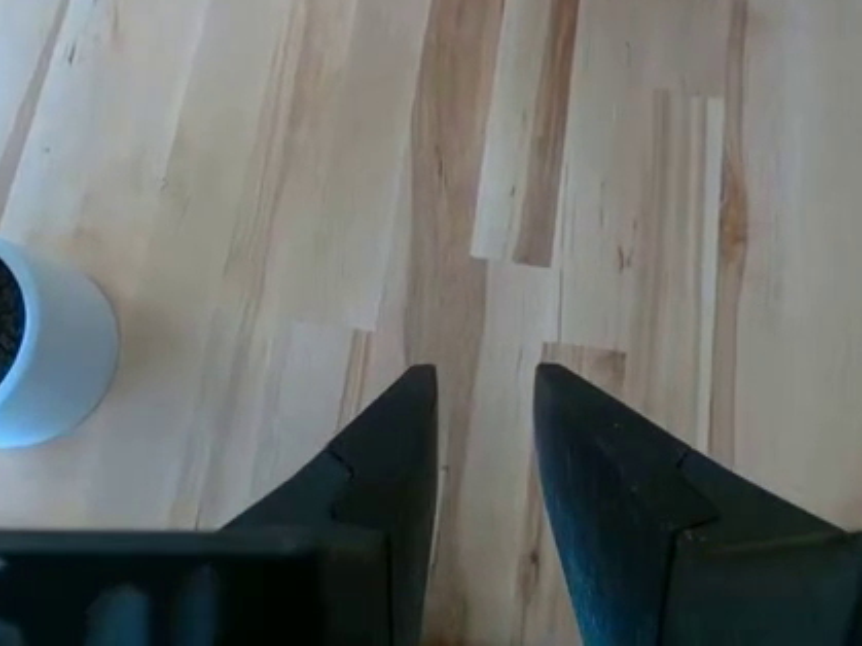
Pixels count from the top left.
Input: Side offset from my fingertips to the plant pot at column 50, row 389 (mm)? Count right as positive.
Output: -188
Input: How far in front of the end effector tip, along its axis, is the plant pot at column 50, row 389 (mm)?
Output: 174
